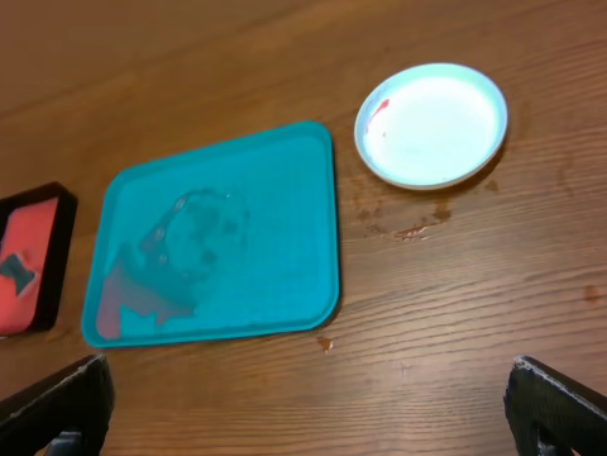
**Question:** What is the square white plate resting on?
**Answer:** The white plate is round; it's on a wooden table.

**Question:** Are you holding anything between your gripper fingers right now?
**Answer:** No, nothing.

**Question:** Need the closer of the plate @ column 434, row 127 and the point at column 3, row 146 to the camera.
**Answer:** the plate @ column 434, row 127

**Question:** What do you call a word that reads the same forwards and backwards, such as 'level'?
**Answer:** A word that reads the same in both directions is called a palindrome.

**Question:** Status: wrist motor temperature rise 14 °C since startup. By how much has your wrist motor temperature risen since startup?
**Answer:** My wrist motor temperature has risen by 14 °C since startup.

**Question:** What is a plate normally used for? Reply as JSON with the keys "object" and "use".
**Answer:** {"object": "plate", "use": "serving or holding food"}

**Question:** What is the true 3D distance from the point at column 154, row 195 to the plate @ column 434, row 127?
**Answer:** 45.3 cm

